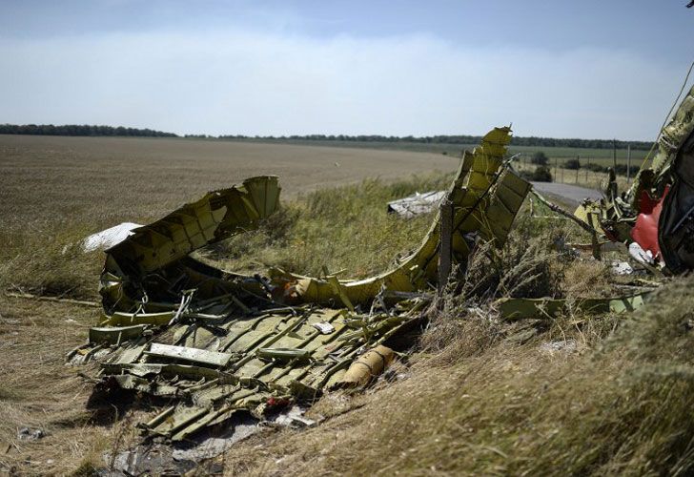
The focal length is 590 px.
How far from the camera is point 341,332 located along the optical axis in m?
6.17

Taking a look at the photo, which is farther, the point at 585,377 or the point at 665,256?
the point at 665,256

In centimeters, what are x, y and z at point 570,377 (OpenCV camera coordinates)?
(129, 80, 338)

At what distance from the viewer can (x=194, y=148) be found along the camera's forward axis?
74.9 meters

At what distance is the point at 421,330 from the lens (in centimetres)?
575

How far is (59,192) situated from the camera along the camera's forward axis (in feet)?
75.8

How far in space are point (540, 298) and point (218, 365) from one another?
3.22 metres

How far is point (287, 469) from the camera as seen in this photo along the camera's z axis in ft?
12.6

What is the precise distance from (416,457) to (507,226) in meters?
3.70

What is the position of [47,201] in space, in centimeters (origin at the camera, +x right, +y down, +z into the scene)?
(-1035, -127, 2030)

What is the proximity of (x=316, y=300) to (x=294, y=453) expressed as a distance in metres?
3.01

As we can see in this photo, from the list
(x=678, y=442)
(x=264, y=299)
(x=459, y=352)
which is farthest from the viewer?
(x=264, y=299)

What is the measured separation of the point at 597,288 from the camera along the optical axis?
6.34 metres

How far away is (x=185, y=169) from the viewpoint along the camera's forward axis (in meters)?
39.8

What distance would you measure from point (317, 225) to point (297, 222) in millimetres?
507

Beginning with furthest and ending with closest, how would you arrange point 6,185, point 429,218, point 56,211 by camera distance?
point 6,185, point 56,211, point 429,218

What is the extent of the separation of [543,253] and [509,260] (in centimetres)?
37

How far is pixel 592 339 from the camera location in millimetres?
4801

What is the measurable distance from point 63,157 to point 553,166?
45.9 meters

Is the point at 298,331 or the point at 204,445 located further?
the point at 298,331

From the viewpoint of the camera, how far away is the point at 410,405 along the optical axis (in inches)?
142

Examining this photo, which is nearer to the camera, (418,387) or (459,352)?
(418,387)

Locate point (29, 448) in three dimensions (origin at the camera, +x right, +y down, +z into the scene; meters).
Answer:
(-2.49, 1.65, 4.61)
